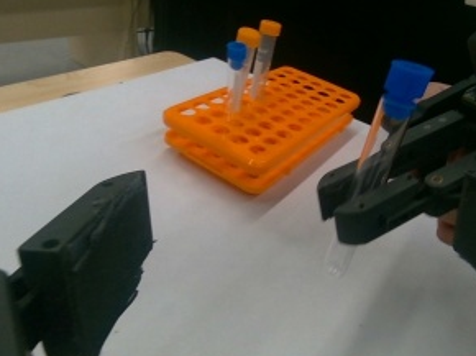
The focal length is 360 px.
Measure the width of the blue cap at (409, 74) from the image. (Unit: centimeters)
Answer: 1.4
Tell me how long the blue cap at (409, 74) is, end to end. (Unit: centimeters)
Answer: 2.2
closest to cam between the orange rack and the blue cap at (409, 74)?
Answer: blue cap
